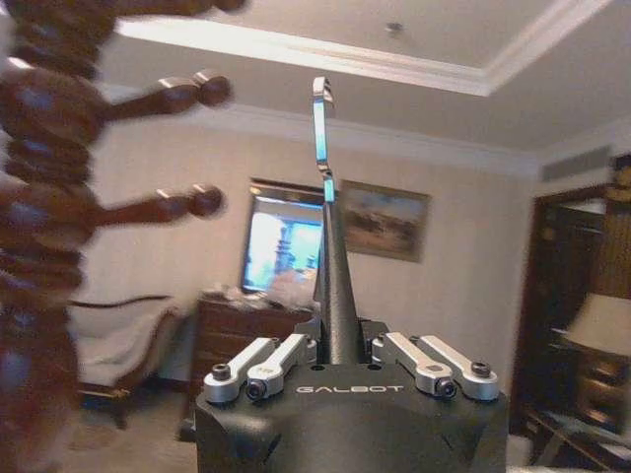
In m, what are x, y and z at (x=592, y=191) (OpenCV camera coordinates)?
(2.028, -0.367, 2.843)

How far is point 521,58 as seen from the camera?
211.4 centimetres

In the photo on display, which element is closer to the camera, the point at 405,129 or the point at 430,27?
the point at 430,27

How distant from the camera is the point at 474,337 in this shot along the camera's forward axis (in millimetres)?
3530

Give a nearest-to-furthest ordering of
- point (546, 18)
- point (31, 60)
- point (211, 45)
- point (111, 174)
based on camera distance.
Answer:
point (31, 60) < point (546, 18) < point (211, 45) < point (111, 174)

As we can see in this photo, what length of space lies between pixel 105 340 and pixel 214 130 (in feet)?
6.260

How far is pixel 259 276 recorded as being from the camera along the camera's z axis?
11.006 feet

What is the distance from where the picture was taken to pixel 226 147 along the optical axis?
3400 mm

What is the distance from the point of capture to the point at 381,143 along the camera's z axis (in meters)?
3.498

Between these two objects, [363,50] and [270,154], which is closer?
[363,50]

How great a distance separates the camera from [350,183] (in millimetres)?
3472

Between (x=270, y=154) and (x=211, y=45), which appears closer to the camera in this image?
(x=211, y=45)

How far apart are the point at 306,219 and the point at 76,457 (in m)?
2.269

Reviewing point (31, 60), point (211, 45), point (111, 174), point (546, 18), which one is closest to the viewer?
point (31, 60)

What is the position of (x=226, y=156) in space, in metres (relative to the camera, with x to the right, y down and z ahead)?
(-0.797, -0.746, 3.399)

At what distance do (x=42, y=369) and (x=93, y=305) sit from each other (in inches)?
133.80

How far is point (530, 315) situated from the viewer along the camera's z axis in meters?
3.412

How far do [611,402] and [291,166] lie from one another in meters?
2.769

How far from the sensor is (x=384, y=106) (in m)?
2.954

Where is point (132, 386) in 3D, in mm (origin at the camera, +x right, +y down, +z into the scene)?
(-1238, 976, 2583)

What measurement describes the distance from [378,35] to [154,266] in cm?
250.9

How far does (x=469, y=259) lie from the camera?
11.627ft

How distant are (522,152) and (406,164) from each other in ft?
3.593
